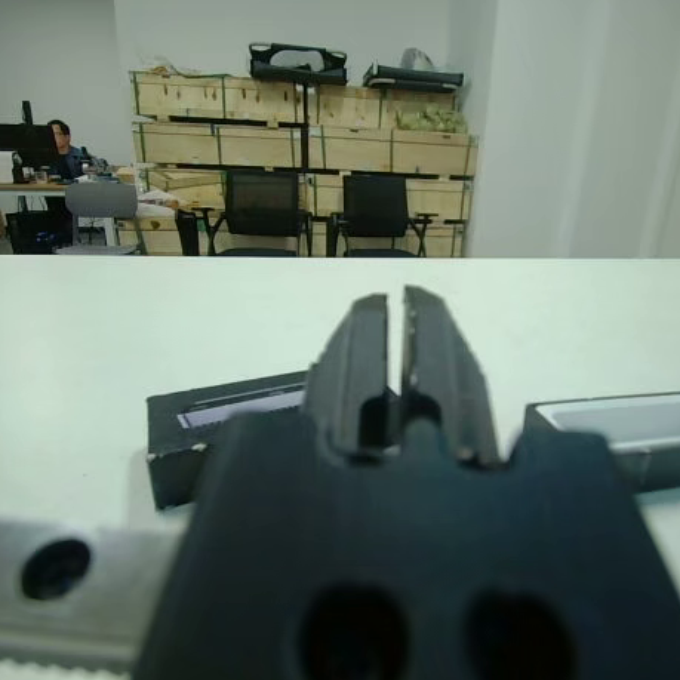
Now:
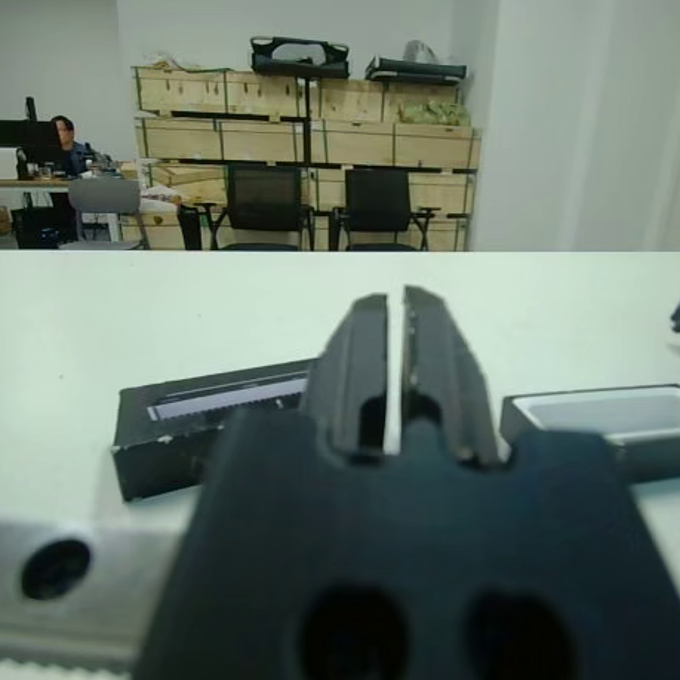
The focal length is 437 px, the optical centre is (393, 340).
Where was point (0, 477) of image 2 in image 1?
[24, 487]
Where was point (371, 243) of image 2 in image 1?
[368, 249]
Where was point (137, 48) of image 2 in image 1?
[134, 52]
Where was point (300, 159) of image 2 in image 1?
[297, 164]
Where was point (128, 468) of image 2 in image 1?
[161, 477]
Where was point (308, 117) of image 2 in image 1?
[306, 123]
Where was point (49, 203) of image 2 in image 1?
[44, 207]
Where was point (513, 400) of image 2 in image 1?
[536, 407]
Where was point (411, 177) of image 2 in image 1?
[408, 183]
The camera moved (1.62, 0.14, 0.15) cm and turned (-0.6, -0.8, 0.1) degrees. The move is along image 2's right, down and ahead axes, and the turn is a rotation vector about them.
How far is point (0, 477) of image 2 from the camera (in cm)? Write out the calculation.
Match in image 1: (24, 487)
Lens distortion: too large to triangulate
Depth by eye ~ 20.2 cm
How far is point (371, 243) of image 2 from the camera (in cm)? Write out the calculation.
Match in image 1: (368, 249)
Lens distortion: small
With the camera's turn undone = (368, 249) rotated by (0.6, 0.8, -0.1) degrees = (374, 244)
Shift in x = 374 - 371 = 3 px, too small to triangulate
Depth by eye ~ 197.6 cm
